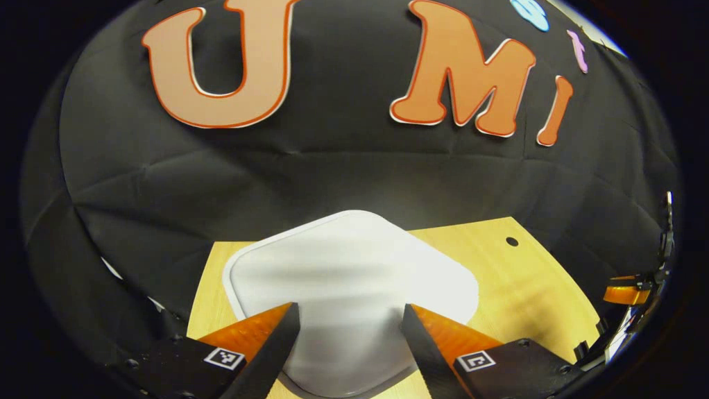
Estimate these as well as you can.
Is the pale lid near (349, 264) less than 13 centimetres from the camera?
no
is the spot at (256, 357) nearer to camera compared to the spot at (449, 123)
yes
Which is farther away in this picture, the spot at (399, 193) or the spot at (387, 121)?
the spot at (399, 193)
